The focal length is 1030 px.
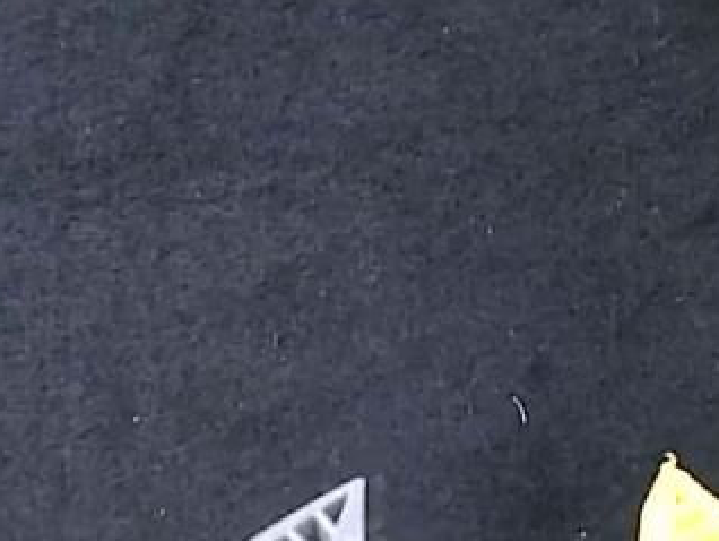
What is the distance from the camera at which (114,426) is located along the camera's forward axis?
0.581 feet

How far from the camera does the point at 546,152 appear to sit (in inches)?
7.24

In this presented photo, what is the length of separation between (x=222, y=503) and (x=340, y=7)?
0.318 ft

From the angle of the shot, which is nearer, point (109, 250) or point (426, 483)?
point (426, 483)

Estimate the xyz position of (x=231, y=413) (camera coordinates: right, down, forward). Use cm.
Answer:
(-2.2, 2.4, 17.4)

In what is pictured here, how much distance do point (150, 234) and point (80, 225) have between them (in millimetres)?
14

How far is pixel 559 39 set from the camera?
19.3 centimetres

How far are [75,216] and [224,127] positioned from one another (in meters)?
0.032

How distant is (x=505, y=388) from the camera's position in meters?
0.168

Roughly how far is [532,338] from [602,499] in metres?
0.029

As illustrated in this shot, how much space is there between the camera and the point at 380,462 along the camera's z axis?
0.547 feet

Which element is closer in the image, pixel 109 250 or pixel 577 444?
pixel 577 444

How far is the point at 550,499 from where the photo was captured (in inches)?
6.28

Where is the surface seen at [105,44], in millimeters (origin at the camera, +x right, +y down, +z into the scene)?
(-49, -44, 209)

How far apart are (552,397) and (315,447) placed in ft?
0.132

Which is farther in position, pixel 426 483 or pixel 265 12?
pixel 265 12

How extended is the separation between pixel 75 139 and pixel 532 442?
104 mm

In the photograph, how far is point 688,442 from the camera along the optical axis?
0.159 m

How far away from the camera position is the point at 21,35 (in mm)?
213

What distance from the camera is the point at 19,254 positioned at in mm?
193

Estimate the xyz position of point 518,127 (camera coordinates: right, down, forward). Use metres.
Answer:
(0.029, -0.026, 0.187)
